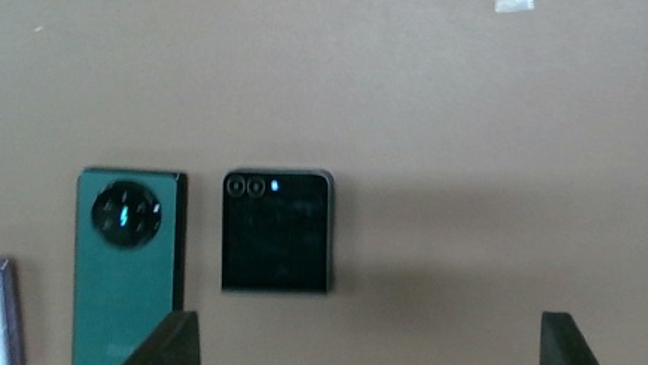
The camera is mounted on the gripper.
I need the width of the phone @ (x=277, y=209). Measure in mm. Leave out the unit.
73
In this picture, how far from the camera is the phone @ (x=277, y=209), in mm? Leave out the unit.
380
